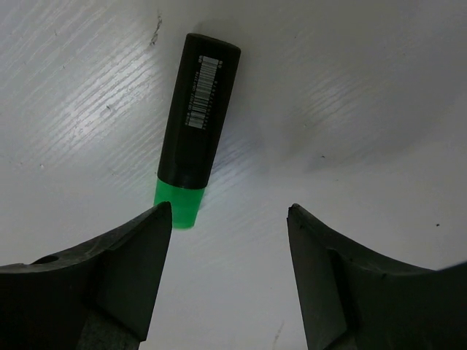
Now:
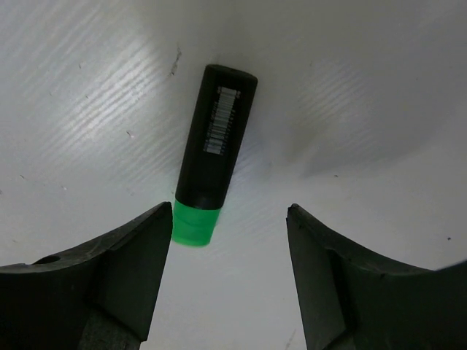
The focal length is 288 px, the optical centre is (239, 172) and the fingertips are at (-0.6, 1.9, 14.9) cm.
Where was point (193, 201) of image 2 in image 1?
[176, 180]
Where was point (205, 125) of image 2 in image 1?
[186, 96]
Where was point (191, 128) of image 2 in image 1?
[173, 101]
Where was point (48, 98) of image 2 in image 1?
[22, 67]
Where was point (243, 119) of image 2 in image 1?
[227, 94]
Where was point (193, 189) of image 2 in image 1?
[175, 166]
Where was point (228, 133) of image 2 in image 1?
[210, 106]
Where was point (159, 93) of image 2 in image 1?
[140, 65]
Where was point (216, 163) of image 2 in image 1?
[198, 138]
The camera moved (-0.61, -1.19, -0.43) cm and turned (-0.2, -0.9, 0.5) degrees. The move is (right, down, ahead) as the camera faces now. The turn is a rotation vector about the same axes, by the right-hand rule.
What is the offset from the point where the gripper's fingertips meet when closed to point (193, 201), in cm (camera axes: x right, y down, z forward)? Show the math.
Same point in image 1: (176, 180)
Lens distortion: small
With the camera's turn undone = (176, 180) rotated by (0.2, 0.9, -0.5) degrees = (181, 179)
Parallax in y = 179 - 201 = -22 px
Pixels from centre = 179 - 172 = 7 px
Depth = (focal length × move down - pixels from centre × move ahead) / parallax = (288 × (-1.19) - 7 × (-0.43)) / (-22) = (-342.72 - (-3.01)) / (-22) = -339.71 / (-22) = 15.4 cm
Right of the camera = (x - centre x) × depth / focal length = (193 - 239) × 15.4 / 288 = -2.5 cm
Down from the camera = (y - centre y) × depth / focal length = (201 - 172) × 15.4 / 288 = 1.6 cm
Offset = (right, down, depth) - fingertips = (-2.5, 1.6, 15.4) - (-0.6, 1.9, 14.9) = (-1.9, -0.3, 0.5) cm
Between the fingers? maybe
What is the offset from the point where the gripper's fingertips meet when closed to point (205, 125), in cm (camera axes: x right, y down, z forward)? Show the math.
Same point in image 1: (186, 96)
Lens distortion: small
With the camera's turn undone = (186, 96) rotated by (0.2, 0.9, -0.5) degrees = (190, 96)
Parallax in y = 96 - 125 = -29 px
Pixels from centre = 96 - 172 = -76 px
Depth = (focal length × move down - pixels from centre × move ahead) / parallax = (288 × (-1.19) - (-76) × (-0.43)) / (-29) = (-342.72 - 32.68) / (-29) = -375.4 / (-29) = 12.9 cm
Right of the camera = (x - centre x) × depth / focal length = (205 - 239) × 12.9 / 288 = -1.5 cm
Down from the camera = (y - centre y) × depth / focal length = (125 - 172) × 12.9 / 288 = -2.1 cm
Offset = (right, down, depth) - fingertips = (-1.5, -2.1, 12.9) - (-0.6, 1.9, 14.9) = (-0.9, -4.0, -2.0) cm
Between the fingers? no
